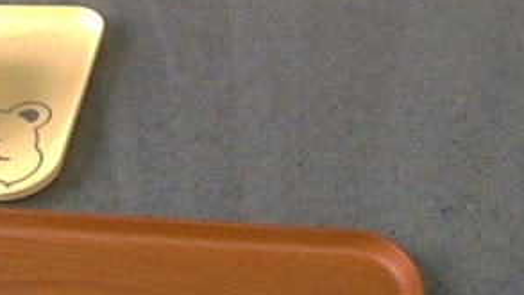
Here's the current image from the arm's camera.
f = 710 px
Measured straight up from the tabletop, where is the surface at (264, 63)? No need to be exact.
Roughly 0.00 m.
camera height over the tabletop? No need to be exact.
Roughly 0.31 m.
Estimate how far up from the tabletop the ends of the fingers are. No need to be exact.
Roughly 0.24 m.
